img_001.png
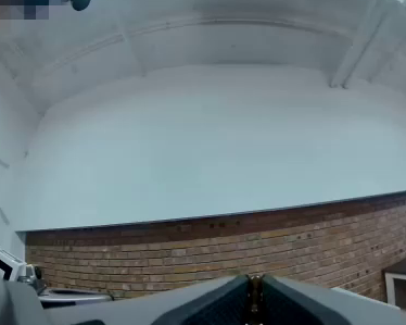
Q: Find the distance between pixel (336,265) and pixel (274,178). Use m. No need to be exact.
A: 0.84 m
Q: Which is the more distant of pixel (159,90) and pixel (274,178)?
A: pixel (159,90)
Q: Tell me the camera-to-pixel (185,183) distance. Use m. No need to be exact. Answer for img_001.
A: 1.18 m
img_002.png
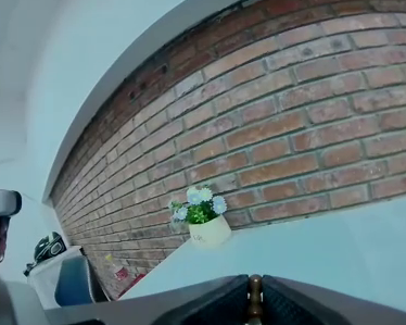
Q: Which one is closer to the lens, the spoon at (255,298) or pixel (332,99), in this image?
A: the spoon at (255,298)
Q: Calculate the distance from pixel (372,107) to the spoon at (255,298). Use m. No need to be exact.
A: 0.49 m
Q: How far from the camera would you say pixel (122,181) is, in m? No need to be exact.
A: 0.81 m
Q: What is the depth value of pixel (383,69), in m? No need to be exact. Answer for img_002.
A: 0.24 m
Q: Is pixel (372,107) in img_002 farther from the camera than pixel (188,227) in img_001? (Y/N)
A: N
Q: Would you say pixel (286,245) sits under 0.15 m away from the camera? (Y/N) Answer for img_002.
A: N
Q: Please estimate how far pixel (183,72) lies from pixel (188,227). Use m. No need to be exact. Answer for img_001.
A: 1.59 m
